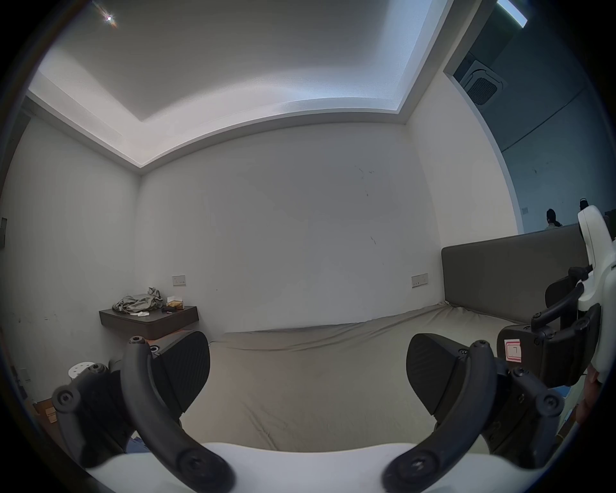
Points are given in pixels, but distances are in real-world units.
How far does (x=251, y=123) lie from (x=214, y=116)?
548 millimetres

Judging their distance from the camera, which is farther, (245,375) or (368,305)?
(368,305)

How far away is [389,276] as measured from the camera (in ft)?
4.591

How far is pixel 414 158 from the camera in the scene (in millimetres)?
1496

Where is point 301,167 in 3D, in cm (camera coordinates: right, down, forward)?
(-6.2, -70.0, 150.7)

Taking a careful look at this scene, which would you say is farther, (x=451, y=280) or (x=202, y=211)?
(x=202, y=211)

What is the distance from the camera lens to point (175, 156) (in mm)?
1514

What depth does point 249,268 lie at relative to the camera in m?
1.442

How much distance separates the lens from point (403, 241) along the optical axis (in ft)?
4.663

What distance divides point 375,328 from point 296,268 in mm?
753

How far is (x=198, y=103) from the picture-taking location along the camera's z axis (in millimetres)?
1478

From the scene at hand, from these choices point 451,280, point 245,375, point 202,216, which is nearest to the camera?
point 245,375

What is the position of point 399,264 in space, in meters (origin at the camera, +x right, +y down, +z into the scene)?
(0.768, 0.148, 1.405)

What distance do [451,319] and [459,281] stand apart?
35.2cm

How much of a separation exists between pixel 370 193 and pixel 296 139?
34.05 inches

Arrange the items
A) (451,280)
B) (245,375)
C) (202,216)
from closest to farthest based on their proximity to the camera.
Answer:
(245,375)
(451,280)
(202,216)

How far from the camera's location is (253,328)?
4.586 ft

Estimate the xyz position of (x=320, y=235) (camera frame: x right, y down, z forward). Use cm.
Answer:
(9.7, -9.2, 144.5)

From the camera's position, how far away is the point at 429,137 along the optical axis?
123.4 cm

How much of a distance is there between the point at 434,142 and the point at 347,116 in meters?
0.865

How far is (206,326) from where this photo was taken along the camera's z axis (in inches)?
55.78

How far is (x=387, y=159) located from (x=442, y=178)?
546 mm
